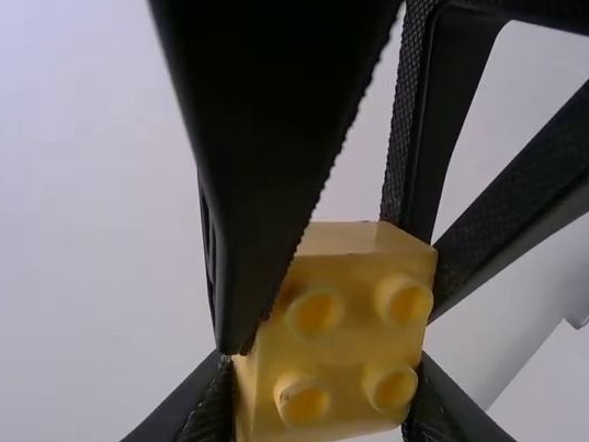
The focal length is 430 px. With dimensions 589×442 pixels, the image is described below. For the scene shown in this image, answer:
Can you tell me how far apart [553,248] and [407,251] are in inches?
17.23

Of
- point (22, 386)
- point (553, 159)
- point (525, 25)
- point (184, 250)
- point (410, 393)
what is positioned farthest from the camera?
point (22, 386)

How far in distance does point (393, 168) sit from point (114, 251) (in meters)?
0.446

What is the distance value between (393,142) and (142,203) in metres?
0.414

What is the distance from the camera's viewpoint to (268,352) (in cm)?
6.7

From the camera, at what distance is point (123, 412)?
524mm

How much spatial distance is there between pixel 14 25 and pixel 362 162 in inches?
14.37

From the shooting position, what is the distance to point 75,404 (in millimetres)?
524

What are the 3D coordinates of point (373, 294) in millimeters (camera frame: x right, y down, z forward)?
(13, 12, 69)

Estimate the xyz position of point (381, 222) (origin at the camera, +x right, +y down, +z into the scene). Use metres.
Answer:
(0.018, 0.000, 0.088)

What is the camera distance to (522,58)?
0.391 metres

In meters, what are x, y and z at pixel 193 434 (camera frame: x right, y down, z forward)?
(-0.015, 0.032, 0.066)

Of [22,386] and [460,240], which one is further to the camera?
[22,386]

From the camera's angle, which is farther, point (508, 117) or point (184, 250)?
point (184, 250)

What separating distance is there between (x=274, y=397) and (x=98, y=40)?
0.449 metres

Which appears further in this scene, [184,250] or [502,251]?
[184,250]

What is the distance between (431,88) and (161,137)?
400mm

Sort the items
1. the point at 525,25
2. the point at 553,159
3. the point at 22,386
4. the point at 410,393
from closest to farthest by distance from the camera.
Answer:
1. the point at 553,159
2. the point at 410,393
3. the point at 525,25
4. the point at 22,386

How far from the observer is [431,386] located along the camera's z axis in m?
0.072

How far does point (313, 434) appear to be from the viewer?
74mm

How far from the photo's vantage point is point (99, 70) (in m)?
0.429

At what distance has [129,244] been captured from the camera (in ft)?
1.553

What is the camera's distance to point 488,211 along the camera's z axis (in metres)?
0.065
